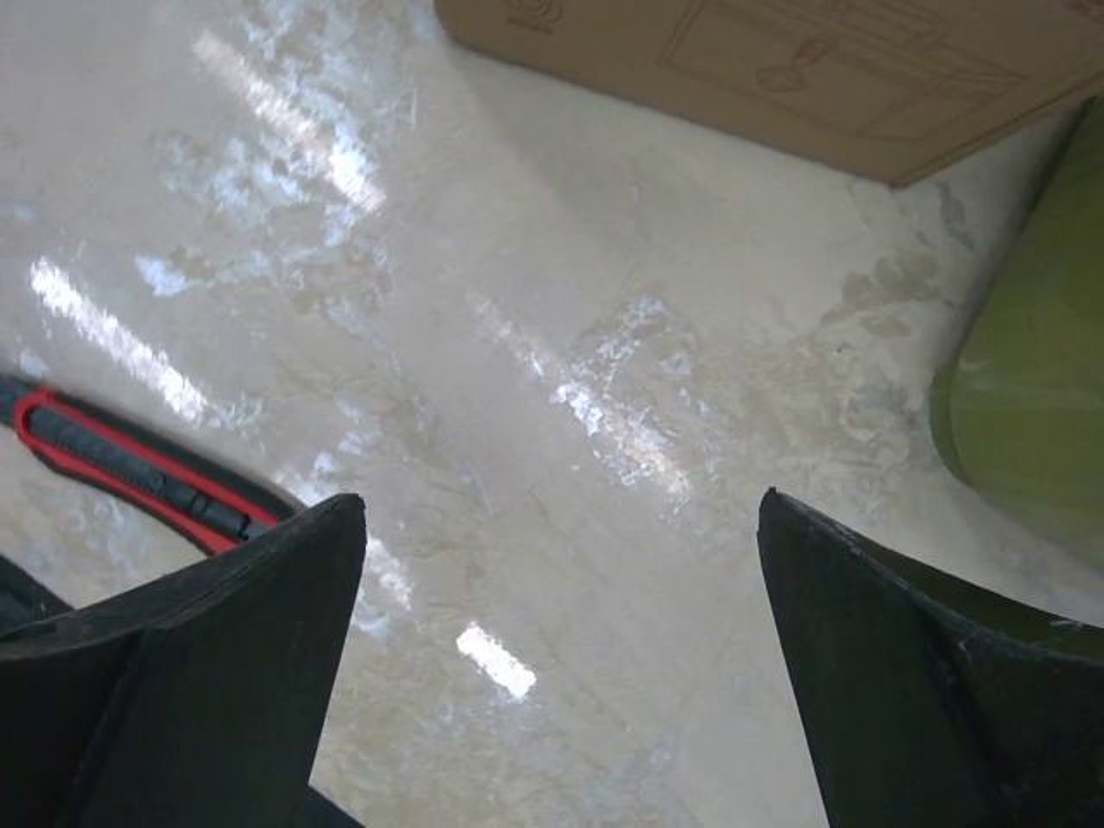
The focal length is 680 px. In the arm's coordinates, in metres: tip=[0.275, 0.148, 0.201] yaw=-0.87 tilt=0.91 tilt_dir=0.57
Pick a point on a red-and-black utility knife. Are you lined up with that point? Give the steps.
Red-and-black utility knife: pixel (94, 447)
Where the gripper would land if lowered straight down: (502, 468)
Gap right in the picture ≈ -0.179 m
Gap up in the picture ≈ 0.011 m
Picture right, in the arm's axes = (cos(yaw), sin(yaw)) = (cos(-0.87), sin(-0.87)) = (0.645, -0.764)
Picture up, in the arm's axes = (-sin(yaw), cos(yaw)) = (0.764, 0.645)
Move = gap right × picture right + gap up × picture up = -0.179 × (0.645, -0.764) + 0.011 × (0.764, 0.645) = (-0.107, 0.144) m
New position = tip + move = (0.275, 0.148) + (-0.107, 0.144) = (0.168, 0.292) m
Distance to move = √((-0.107)² + 0.144²) = 0.179 m
Lined up (within 0.02 m)? 0.179 ≥ 0.02, so no
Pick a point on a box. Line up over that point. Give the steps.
Box: pixel (884, 90)
Where the gripper would land if lowered straight down: (502, 468)
Gap right in the picture ≈ 0.149 m
Gap up in the picture ≈ 0.156 m
Picture right, in the arm's axes = (cos(yaw), sin(yaw)) = (cos(-0.87), sin(-0.87)) = (0.645, -0.764)
Picture up, in the arm's axes = (-sin(yaw), cos(yaw)) = (0.764, 0.645)
Move = gap right × picture right + gap up × picture up = 0.149 × (0.645, -0.764) + 0.156 × (0.764, 0.645) = (0.215, -0.013) m
New position = tip + move = (0.275, 0.148) + (0.215, -0.013) = (0.490, 0.135) m
Distance to move = √(0.215² + (-0.013)²) = 0.215 m
Lined up to begin with (within 0.02 m)? 0.215 ≥ 0.02, so no
